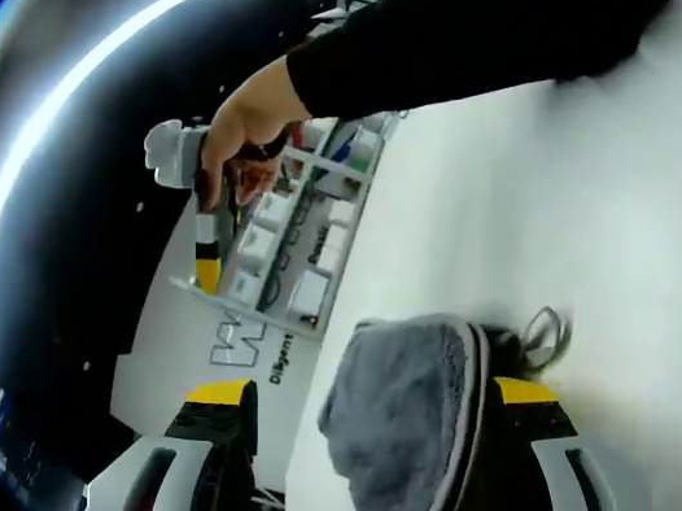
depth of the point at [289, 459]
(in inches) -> 84.4 in
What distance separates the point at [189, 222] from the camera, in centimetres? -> 287.9 cm
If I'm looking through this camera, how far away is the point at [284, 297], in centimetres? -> 278.7 cm
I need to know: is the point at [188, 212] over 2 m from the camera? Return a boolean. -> true
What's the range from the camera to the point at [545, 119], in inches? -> 5.7 in
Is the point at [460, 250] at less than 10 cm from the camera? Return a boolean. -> false
